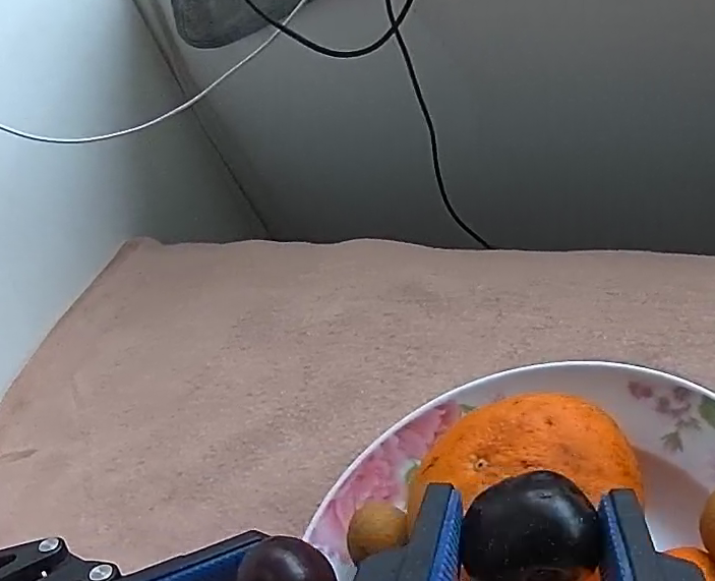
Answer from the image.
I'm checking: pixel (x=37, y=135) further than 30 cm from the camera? yes
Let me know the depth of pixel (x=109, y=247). approximately 55.2 cm
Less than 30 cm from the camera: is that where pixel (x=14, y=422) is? no
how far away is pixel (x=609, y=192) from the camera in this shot approximately 42.2 cm
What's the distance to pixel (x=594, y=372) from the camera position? approximately 21.0 cm
